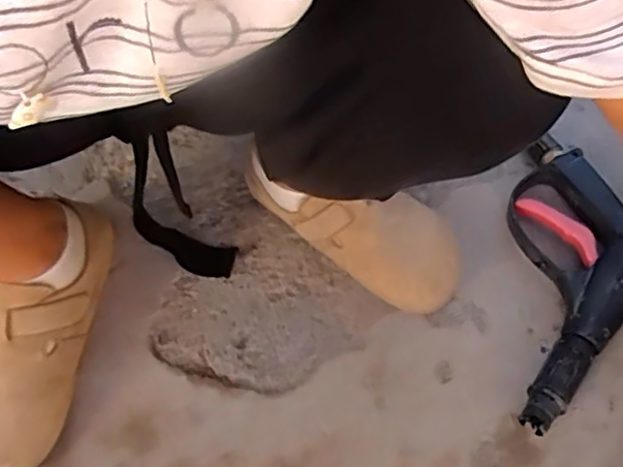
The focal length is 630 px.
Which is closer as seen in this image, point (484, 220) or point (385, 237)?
point (385, 237)

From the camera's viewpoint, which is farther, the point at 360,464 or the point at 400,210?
the point at 400,210

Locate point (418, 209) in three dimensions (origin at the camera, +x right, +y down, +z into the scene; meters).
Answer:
(0.102, -0.023, 0.592)

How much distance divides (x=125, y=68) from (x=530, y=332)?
1.479 feet

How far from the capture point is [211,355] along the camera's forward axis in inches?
22.66

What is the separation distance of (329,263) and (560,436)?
26.0cm

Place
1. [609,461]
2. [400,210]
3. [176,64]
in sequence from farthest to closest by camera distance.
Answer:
[400,210]
[609,461]
[176,64]

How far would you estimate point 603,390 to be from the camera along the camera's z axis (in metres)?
0.527

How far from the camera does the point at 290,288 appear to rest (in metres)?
0.605

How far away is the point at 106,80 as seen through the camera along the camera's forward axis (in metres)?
0.241

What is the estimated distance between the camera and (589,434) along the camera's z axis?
51.3 centimetres

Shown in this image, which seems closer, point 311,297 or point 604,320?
point 604,320

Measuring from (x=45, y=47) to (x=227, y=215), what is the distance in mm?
452

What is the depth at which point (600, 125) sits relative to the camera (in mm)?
651

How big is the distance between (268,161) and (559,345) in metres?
0.304

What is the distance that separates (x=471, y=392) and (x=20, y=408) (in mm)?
369

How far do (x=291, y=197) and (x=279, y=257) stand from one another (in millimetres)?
83

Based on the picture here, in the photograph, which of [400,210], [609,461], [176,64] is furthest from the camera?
[400,210]

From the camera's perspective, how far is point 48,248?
0.525m

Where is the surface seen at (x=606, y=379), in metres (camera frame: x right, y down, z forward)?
(0.261, 0.129, 0.533)

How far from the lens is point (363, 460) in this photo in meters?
0.516

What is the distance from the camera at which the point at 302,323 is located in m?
0.585

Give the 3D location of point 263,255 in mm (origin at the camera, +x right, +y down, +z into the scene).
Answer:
(-46, 22, 625)
